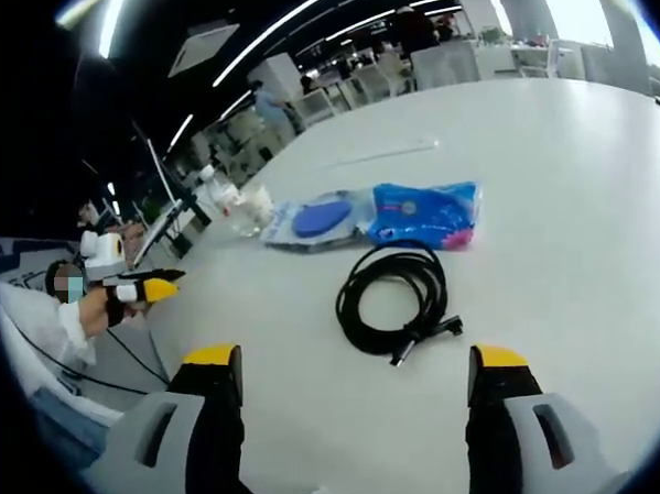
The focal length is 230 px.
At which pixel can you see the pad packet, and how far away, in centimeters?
(316, 220), 36.7 centimeters

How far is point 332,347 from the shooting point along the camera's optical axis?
0.693ft

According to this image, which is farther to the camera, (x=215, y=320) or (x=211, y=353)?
(x=215, y=320)

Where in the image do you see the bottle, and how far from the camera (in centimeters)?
(218, 189), 42.1 centimeters

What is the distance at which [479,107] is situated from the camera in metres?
0.420

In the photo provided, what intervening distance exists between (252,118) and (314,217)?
5214mm

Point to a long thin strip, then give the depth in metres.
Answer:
[381, 155], 0.448 metres

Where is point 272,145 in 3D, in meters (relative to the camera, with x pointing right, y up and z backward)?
(-1.207, 2.064, -4.376)

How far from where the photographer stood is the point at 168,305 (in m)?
0.512

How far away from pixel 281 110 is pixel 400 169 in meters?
3.571

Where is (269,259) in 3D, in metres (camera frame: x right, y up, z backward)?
(-0.102, -0.020, -0.384)

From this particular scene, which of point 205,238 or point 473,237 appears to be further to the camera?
point 205,238

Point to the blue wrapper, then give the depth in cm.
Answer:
(425, 213), 25.4 cm

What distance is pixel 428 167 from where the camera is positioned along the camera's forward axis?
0.338m

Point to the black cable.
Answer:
[397, 300]

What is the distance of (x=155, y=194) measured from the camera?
2.317 feet

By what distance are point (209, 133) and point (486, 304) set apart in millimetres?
5618

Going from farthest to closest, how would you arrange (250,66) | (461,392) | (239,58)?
(250,66) → (239,58) → (461,392)

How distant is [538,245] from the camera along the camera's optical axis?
15.8 cm

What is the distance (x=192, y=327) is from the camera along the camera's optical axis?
36.8 cm

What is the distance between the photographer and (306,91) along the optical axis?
104.90 inches

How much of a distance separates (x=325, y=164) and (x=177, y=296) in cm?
52.0
